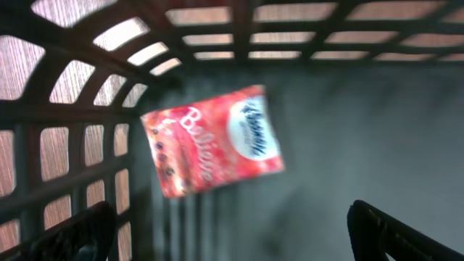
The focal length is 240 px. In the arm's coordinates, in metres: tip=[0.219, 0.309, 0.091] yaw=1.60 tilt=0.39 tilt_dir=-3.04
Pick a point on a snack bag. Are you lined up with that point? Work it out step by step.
Snack bag: pixel (213, 141)
Spot straight below the gripper: (234, 176)
Error right in the image ~ -0.013 m
Error up in the image ~ 0.023 m
Image right, in the arm's axes = (cos(yaw), sin(yaw)) = (cos(1.60), sin(1.60)) = (-0.029, 1.000)
Image up, in the arm's axes = (-sin(yaw), cos(yaw)) = (-1.000, -0.029)
Move = error right * image right + error up * image up = -0.013 * (-0.029, 1.000) + 0.023 * (-1.000, -0.029) = (-0.023, -0.014) m
Goal = tip + move = (0.219, 0.309) + (-0.023, -0.014) = (0.196, 0.295) m
Length of the move = sqrt((-0.023)**2 + (-0.014)**2) = 0.027 m
Lined up (within 0.02 m)? 0.027 >= 0.02, so no
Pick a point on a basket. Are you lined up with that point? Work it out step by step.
Basket: pixel (366, 104)
Spot straight below the gripper: (234, 176)
Error right in the image ~ 0.090 m
Error up in the image ~ 0.048 m
Image right, in the arm's axes = (cos(yaw), sin(yaw)) = (cos(1.60), sin(1.60)) = (-0.029, 1.000)
Image up, in the arm's axes = (-sin(yaw), cos(yaw)) = (-1.000, -0.029)
Move = error right * image right + error up * image up = 0.090 * (-0.029, 1.000) + 0.048 * (-1.000, -0.029) = (-0.051, 0.089) m
Goal = tip + move = (0.219, 0.309) + (-0.051, 0.089) = (0.168, 0.398) m
Length of the move = sqrt((-0.051)**2 + 0.089**2) = 0.103 m
Lined up (within 0.02 m)? 0.103 >= 0.02, so no
